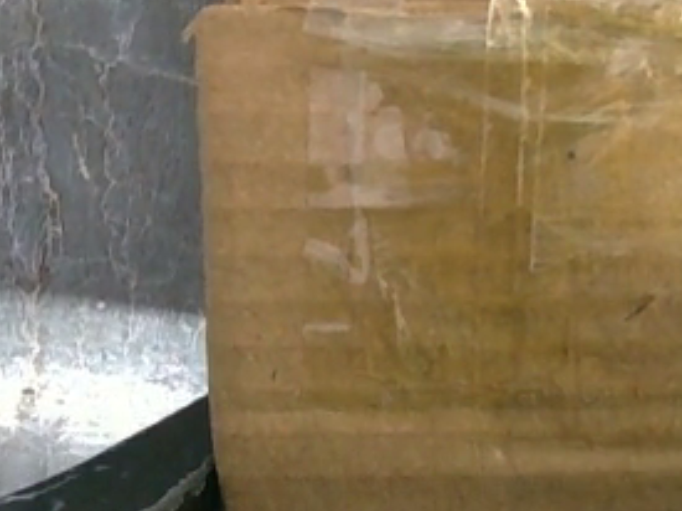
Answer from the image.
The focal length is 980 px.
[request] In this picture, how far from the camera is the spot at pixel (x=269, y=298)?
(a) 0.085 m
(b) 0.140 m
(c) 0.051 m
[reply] a
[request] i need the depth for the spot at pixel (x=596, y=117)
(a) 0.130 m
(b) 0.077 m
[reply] b
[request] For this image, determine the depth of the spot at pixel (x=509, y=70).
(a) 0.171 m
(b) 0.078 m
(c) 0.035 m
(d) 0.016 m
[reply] b
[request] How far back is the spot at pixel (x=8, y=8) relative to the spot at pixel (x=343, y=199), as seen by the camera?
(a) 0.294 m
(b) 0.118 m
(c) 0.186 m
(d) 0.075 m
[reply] b
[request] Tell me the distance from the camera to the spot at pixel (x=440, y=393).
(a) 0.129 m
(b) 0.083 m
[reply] b
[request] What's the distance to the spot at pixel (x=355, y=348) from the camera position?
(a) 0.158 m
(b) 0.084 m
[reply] b
